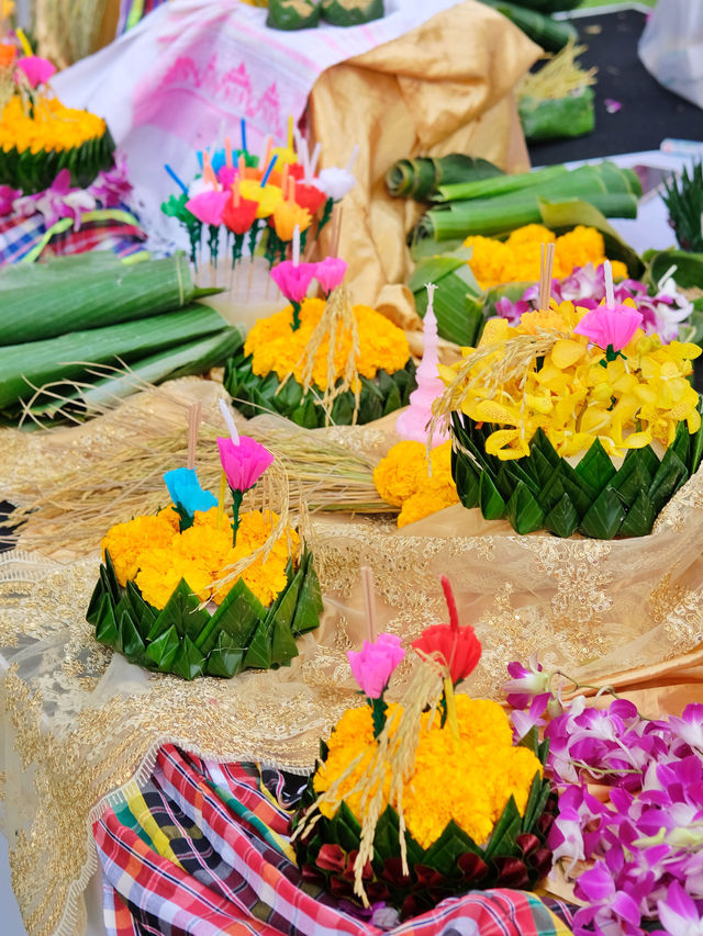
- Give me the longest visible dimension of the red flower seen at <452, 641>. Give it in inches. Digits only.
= 2.9
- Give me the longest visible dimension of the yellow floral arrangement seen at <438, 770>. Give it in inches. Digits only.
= 6.3
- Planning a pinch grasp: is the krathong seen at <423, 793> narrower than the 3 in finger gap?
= nope
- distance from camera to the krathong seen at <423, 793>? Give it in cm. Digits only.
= 118.2
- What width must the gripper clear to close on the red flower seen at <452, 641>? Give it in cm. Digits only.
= 4.3
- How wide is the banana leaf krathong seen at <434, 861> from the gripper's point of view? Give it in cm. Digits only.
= 17.7
